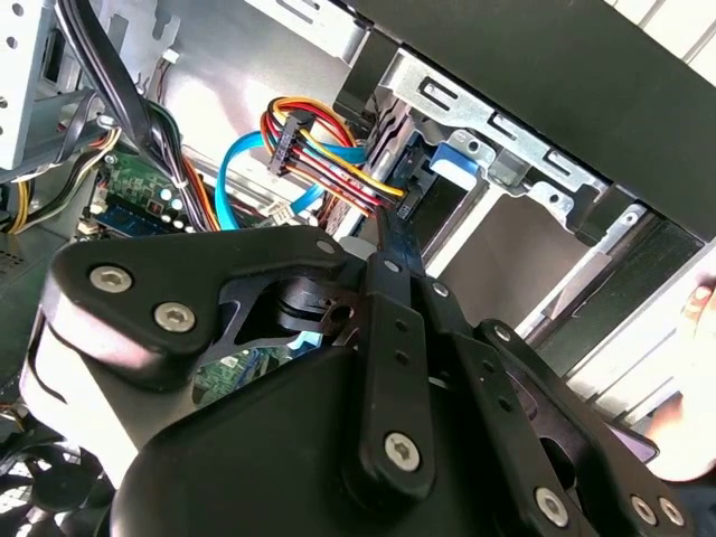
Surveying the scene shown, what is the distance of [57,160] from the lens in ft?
0.777

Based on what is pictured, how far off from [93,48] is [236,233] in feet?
0.418

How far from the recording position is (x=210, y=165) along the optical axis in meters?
0.319

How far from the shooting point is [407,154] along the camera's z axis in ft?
0.542

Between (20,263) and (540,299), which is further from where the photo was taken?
(20,263)

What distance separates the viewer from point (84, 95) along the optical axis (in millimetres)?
236

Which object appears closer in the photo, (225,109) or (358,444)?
(358,444)

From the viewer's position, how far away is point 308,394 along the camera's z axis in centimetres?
7.5

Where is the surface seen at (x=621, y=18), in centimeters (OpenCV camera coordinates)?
(7.1, -6.6, 11.7)

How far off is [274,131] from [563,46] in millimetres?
98

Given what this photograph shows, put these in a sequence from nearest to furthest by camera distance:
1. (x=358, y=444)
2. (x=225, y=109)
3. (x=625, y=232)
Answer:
1. (x=358, y=444)
2. (x=625, y=232)
3. (x=225, y=109)

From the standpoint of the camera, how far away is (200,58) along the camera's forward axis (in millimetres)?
286

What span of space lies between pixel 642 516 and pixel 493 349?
4.0 cm

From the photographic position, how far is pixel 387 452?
6.3 cm

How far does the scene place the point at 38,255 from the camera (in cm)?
31.8

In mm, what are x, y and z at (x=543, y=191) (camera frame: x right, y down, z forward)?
(66, -26, 156)

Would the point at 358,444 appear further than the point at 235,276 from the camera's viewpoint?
No

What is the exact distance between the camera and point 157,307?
71 millimetres

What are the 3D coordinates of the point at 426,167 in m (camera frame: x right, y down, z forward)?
(0.026, -0.036, 0.163)

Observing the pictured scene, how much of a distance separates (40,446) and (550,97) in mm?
413

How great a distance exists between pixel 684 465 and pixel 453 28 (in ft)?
1.663

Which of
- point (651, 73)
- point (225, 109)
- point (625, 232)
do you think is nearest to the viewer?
point (651, 73)

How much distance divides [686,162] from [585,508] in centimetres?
10.9
